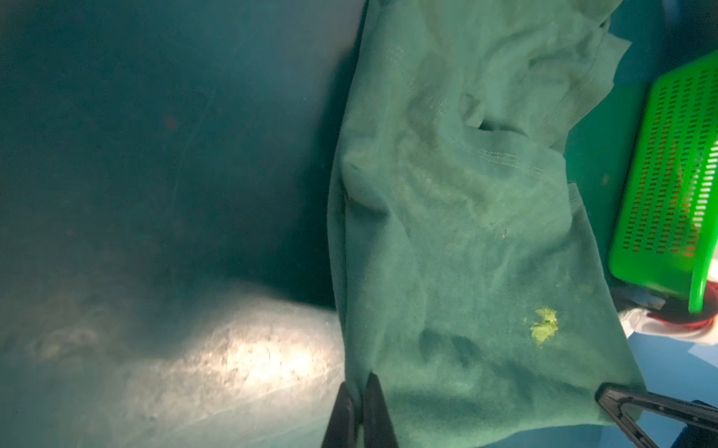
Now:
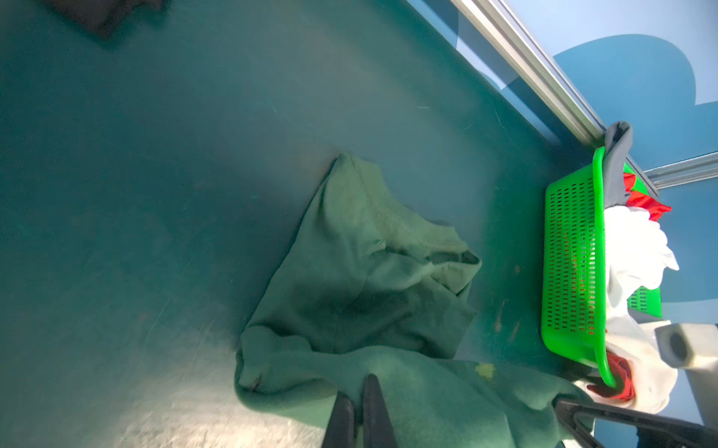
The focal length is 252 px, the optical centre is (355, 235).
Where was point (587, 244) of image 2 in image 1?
[707, 149]
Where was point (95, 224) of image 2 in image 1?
out of view
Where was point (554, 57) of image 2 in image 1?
out of view
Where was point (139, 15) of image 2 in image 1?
out of view
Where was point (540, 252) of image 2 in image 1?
[625, 165]
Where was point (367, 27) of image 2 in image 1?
out of view
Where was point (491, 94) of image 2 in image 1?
out of view
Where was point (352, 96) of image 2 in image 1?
out of view
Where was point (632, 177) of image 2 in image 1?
out of view
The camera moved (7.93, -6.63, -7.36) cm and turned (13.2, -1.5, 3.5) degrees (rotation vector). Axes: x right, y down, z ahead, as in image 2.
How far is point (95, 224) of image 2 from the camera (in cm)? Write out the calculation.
Same point in image 1: out of view, so can't triangulate
Estimated depth: about 18.5 cm
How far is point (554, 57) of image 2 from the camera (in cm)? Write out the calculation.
Same point in image 1: out of view, so can't triangulate
Estimated depth: about 38.7 cm
